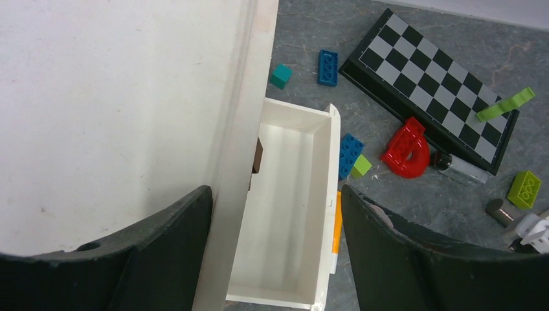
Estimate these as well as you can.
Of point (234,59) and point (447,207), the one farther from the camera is point (447,207).
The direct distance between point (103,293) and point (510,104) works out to 56 cm.
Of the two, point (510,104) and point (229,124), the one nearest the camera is point (229,124).
